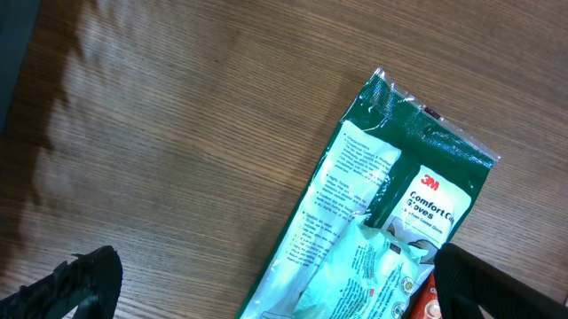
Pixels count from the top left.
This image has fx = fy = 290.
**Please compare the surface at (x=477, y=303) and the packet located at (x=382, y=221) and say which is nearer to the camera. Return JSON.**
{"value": "surface at (x=477, y=303)"}

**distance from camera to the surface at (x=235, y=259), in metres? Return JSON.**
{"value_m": 0.229}

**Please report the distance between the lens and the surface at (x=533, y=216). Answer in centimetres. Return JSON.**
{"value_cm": 26.3}

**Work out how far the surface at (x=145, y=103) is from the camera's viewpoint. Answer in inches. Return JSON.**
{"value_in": 8.5}

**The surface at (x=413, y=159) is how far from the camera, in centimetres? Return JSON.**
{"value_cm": 23.0}

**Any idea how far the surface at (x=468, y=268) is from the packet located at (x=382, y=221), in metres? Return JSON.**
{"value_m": 0.159}

